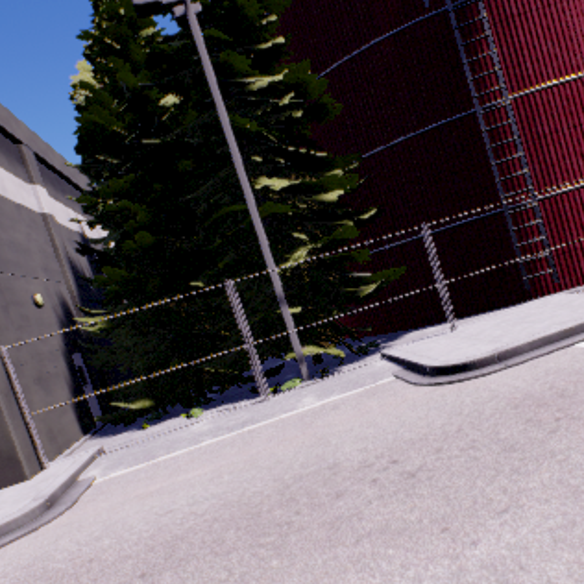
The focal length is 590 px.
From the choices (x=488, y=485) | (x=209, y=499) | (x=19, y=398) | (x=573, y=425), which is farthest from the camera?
(x=19, y=398)

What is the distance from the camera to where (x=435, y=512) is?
5467mm

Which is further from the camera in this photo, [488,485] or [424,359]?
[424,359]

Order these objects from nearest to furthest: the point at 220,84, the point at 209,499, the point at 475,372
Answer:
the point at 209,499 < the point at 475,372 < the point at 220,84

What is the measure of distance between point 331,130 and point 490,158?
19.5 ft

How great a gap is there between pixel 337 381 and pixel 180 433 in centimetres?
386

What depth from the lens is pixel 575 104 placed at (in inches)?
668

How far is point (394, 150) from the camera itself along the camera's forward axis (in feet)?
63.0

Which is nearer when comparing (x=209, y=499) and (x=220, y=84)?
(x=209, y=499)

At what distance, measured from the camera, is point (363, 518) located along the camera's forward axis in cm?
595

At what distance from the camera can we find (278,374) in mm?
18917

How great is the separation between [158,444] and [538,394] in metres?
8.85

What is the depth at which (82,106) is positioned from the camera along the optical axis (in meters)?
19.8

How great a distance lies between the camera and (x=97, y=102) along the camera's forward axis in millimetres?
18978

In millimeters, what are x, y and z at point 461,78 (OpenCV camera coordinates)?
(5227, -6449, 17785)

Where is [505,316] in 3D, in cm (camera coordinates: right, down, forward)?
(565, 67, 1484)

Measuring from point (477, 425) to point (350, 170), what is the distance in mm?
12814

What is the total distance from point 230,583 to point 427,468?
2.55m

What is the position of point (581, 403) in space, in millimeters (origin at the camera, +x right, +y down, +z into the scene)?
(3738, 1442, 7073)

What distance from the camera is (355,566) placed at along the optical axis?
4991 millimetres

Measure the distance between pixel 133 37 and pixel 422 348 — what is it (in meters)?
16.4

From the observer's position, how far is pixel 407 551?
4914mm
